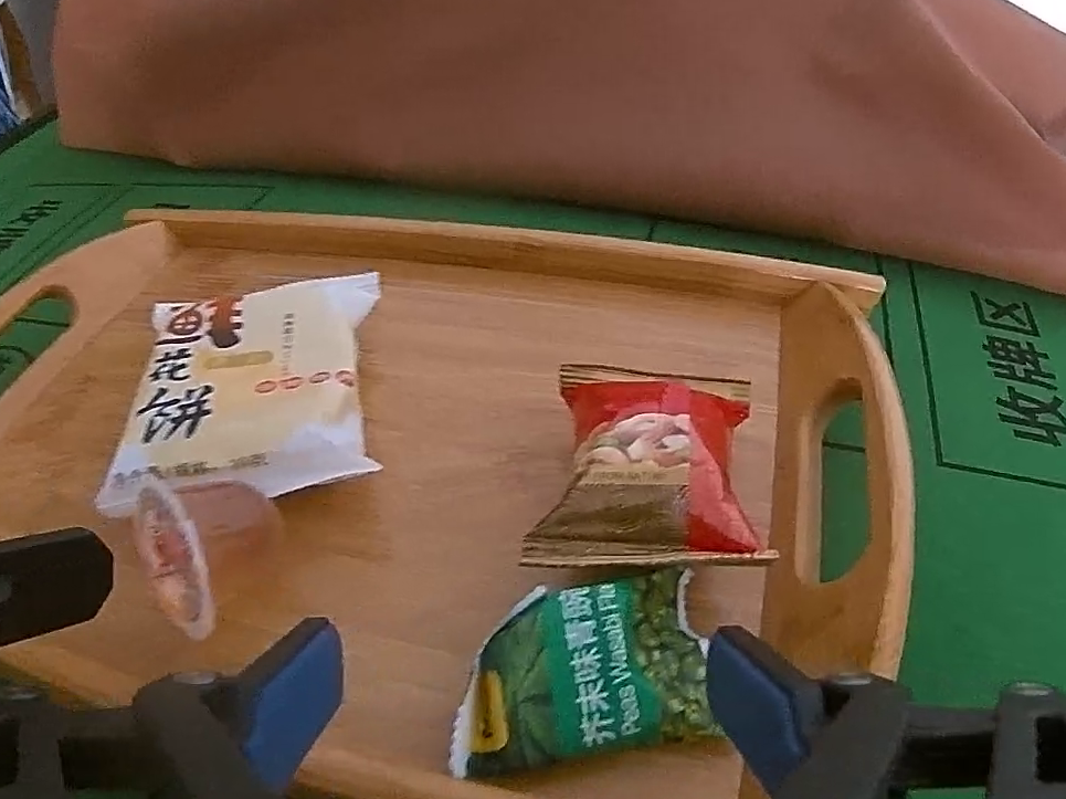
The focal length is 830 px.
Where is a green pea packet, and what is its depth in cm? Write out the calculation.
Location: (601, 683)
Edges: (559, 589), (588, 756)
Apparent span = √((588 − 559)² + (756 − 589)²) = 169 px
Physical span ≈ 4.2 cm
Depth = focal length × physical span / apparent span = 830 × 4.2 / 169 = 20.6 cm
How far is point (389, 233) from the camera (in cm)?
36.8
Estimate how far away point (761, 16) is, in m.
0.44
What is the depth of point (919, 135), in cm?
39.2
